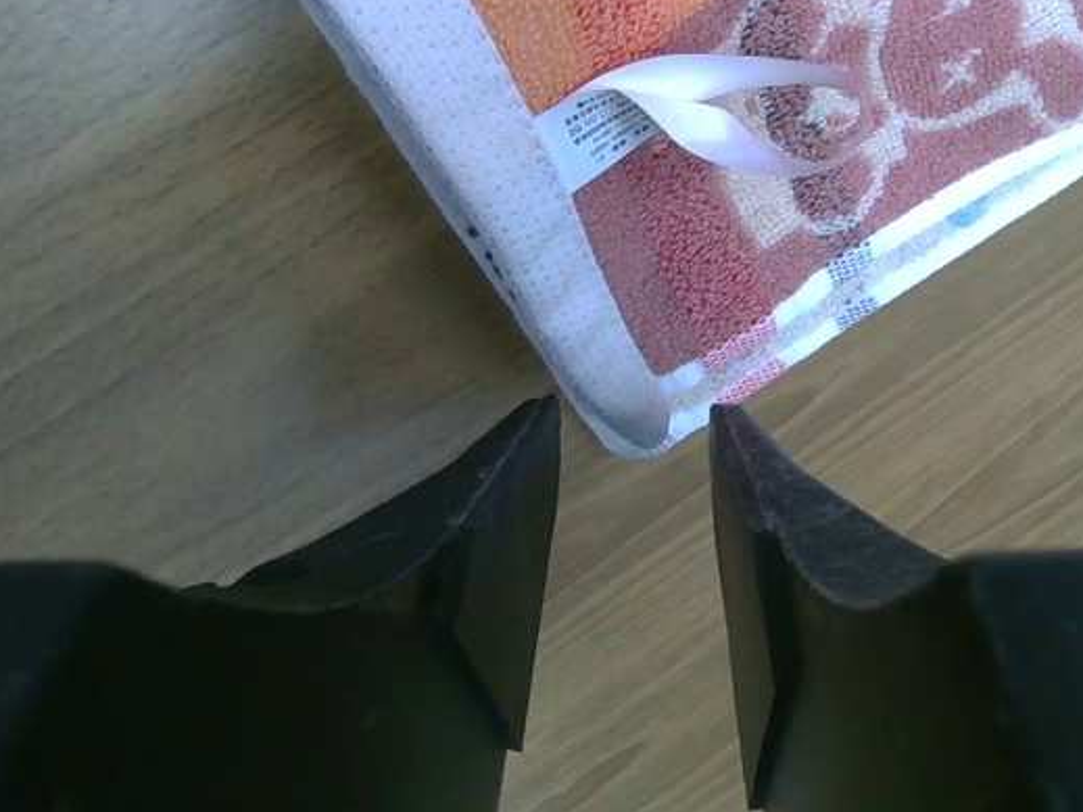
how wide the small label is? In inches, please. Best guess: 0.6 inches.
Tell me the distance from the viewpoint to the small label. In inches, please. 4.7 inches.
